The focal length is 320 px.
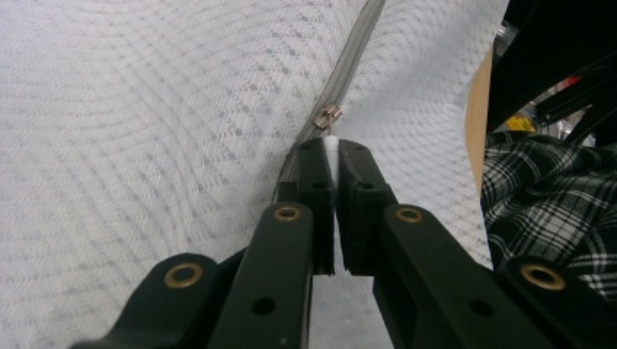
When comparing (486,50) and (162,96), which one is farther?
(486,50)

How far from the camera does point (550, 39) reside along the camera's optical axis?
1.173ft

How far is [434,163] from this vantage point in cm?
17.3

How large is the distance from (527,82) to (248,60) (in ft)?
1.38

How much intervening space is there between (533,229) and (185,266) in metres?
0.28

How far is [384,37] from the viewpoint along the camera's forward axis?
161mm

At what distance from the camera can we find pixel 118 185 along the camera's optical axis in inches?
5.56

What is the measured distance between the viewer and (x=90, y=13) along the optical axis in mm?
177

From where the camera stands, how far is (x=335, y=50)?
135 millimetres

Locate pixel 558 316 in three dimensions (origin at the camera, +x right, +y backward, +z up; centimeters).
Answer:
(4.1, -5.2, -2.3)

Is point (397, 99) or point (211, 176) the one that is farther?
point (397, 99)

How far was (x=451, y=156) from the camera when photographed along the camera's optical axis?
0.18 m

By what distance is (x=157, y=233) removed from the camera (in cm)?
13.4

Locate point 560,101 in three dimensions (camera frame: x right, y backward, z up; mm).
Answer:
(1039, -1290, 304)

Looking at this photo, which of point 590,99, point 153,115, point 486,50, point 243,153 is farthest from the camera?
point 590,99

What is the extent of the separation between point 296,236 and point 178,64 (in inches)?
5.17

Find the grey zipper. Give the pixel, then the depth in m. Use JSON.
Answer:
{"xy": [352, 66], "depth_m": 0.145}

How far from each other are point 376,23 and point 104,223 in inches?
6.24
